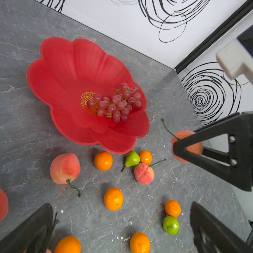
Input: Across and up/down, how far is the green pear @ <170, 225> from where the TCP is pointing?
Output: right 97 millimetres / down 195 millimetres
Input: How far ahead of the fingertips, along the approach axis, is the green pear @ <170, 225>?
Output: roughly 106 millimetres
